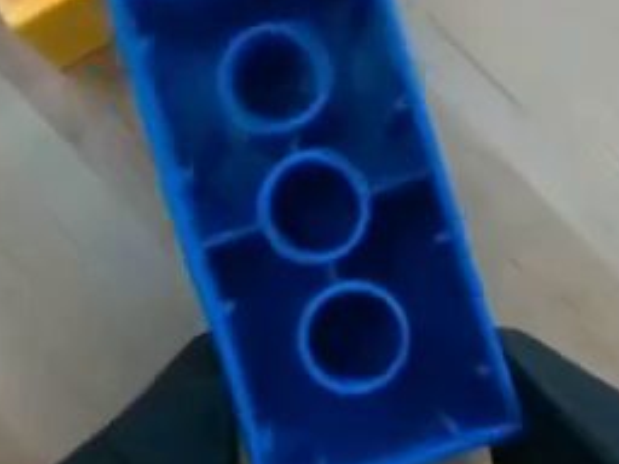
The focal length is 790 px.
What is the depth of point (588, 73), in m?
0.105
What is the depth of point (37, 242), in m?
0.107
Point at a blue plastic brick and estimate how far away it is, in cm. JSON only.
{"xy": [267, 68], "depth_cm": 8.7}
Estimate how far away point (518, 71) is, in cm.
10.6
